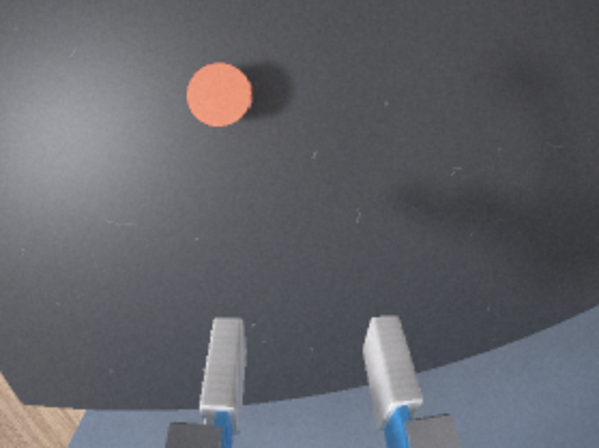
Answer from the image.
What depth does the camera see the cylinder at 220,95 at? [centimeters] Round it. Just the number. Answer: 19
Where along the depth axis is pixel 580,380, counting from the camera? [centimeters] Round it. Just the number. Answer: 36
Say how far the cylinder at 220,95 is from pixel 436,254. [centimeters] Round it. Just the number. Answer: 20
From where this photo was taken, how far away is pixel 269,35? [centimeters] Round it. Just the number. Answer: 21
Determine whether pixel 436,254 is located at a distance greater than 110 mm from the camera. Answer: Yep
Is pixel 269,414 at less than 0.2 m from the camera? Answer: Nope
